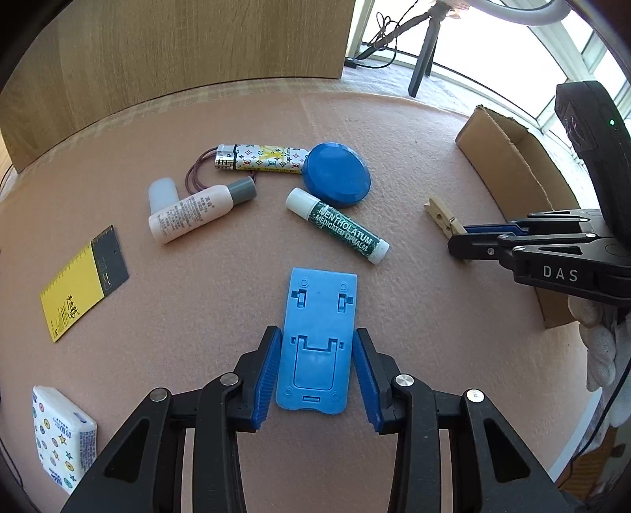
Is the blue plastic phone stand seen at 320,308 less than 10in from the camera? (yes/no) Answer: yes
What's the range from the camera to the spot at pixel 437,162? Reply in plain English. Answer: The z-distance from the camera to the spot at pixel 437,162 is 8.3in.
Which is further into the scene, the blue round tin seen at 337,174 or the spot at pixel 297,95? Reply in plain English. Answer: Of the blue round tin seen at 337,174 and the spot at pixel 297,95, the more distant from the viewpoint is the spot at pixel 297,95.
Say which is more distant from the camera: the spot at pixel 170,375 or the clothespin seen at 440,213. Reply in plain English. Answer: Comparing how far the spot at pixel 170,375 and the clothespin seen at 440,213 are from the camera, the farther is the clothespin seen at 440,213.
